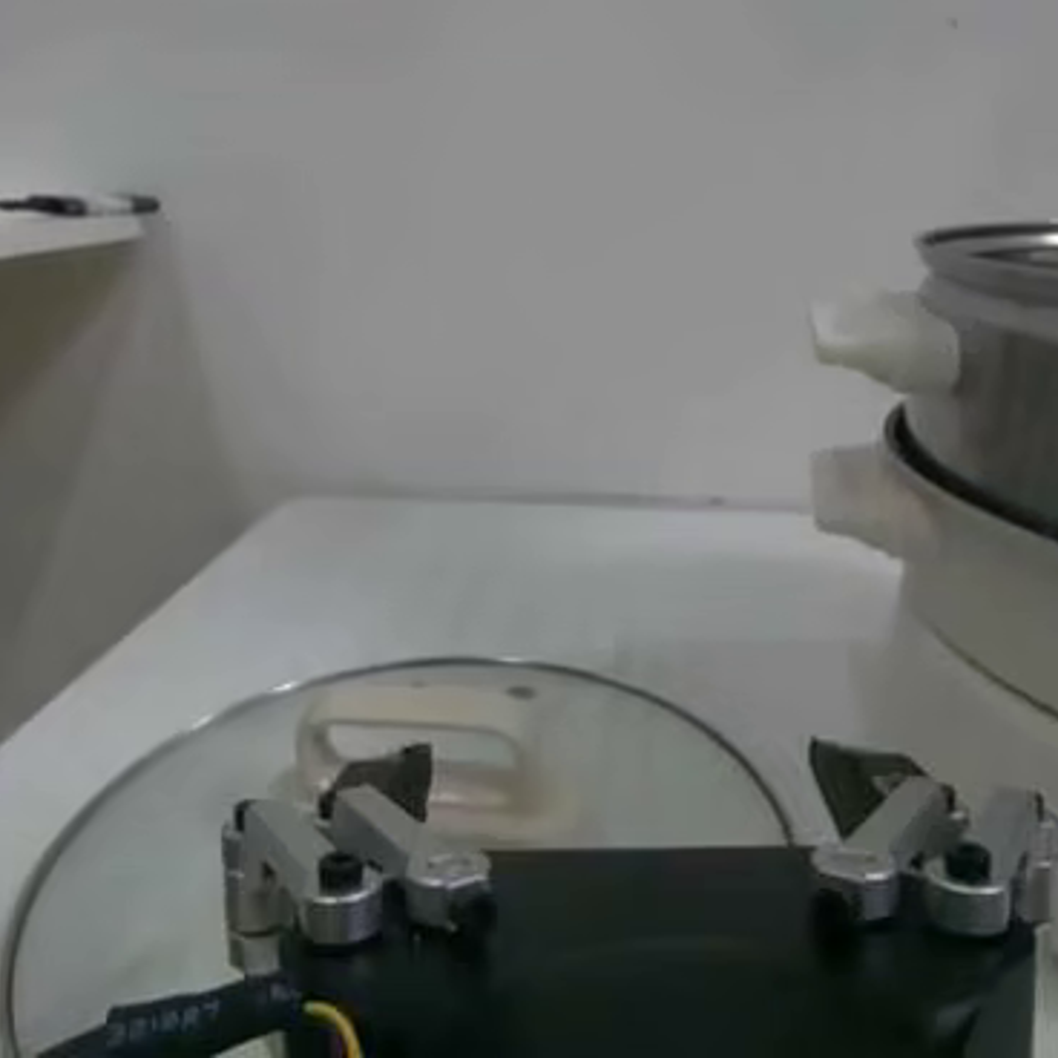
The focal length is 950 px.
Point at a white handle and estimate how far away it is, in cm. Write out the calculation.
Pixel: (875, 332)
Endpoints: (815, 342), (955, 342)
Apparent size = 955 − 815 = 140 px
True size ≈ 4.4 cm
Distance = focal length × true size ÷ apparent size = 950 × 4.4 ÷ 140 = 29.9 cm
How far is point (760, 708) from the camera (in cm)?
45.8
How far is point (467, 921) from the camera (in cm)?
15.4
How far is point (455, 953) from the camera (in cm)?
14.7
